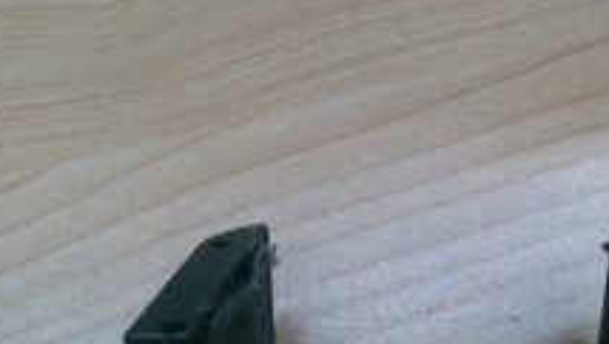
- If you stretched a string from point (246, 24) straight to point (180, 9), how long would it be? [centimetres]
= 1.7
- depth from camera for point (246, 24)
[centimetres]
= 15.5
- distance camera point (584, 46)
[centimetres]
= 14.2
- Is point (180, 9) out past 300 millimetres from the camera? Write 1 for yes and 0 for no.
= 0
